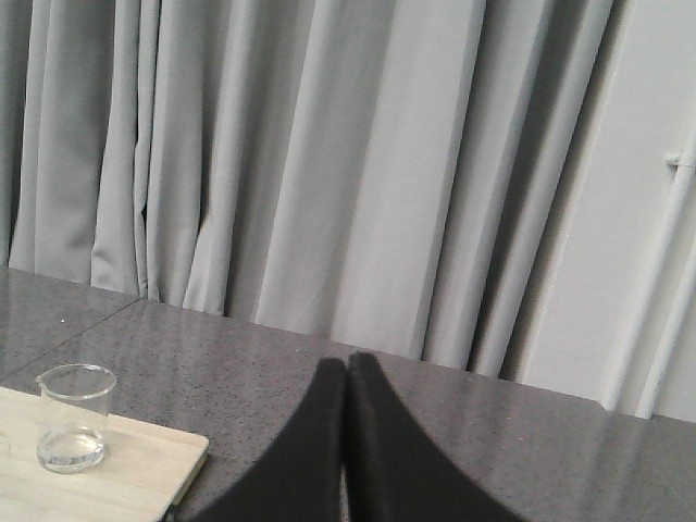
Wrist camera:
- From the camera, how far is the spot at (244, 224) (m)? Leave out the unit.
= 0.772
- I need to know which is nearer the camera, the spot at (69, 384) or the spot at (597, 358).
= spot at (69, 384)
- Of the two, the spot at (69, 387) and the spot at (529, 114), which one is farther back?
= spot at (529, 114)
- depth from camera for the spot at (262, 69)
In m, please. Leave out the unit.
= 0.731
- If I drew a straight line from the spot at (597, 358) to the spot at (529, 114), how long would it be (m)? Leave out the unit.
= 0.353
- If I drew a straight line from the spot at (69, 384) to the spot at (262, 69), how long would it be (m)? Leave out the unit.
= 0.492
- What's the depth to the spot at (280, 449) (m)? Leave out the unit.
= 0.078
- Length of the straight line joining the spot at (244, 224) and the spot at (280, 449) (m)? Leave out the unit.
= 0.712
